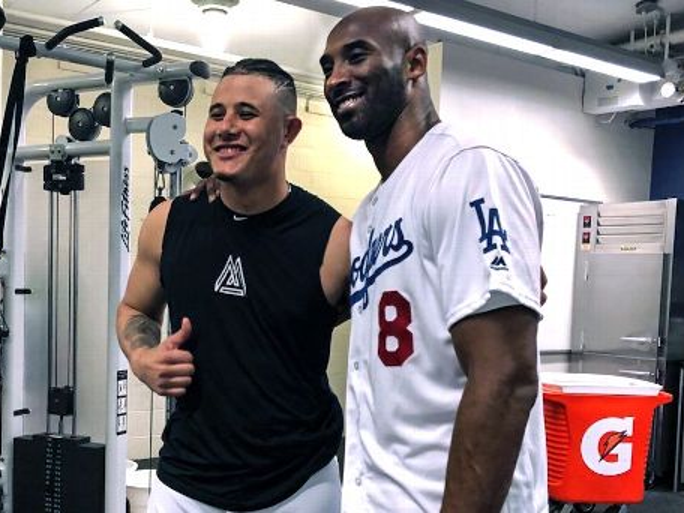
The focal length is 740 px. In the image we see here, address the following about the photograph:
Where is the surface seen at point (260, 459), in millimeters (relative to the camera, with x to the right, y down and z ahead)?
(-168, 418, 1522)

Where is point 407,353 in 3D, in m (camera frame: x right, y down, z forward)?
(0.10, 0.14, 1.10)

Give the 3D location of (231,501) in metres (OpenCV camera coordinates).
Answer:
(-0.23, 0.50, 1.51)

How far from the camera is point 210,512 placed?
1.54 meters

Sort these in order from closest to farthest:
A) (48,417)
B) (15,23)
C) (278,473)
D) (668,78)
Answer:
(278,473) < (48,417) < (15,23) < (668,78)

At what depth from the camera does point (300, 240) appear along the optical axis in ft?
5.34

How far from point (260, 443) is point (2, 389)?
7.10 ft

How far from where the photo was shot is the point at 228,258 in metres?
1.62

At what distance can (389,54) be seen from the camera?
1.19 m

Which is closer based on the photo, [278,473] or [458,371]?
[458,371]

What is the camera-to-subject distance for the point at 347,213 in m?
5.61

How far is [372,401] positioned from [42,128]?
12.5 feet

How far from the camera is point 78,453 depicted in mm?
3089

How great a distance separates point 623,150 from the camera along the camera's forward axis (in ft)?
22.6

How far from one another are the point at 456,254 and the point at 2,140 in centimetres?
189

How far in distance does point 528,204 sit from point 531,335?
0.18 meters

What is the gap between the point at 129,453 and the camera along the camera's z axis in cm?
473

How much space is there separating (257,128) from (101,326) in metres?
3.03

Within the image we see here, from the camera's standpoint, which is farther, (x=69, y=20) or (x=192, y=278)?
(x=69, y=20)

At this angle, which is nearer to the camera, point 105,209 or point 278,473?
point 278,473

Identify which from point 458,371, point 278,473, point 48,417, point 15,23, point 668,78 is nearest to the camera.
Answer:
point 458,371

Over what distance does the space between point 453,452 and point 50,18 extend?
4.15 metres

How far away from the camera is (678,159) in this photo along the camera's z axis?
683cm
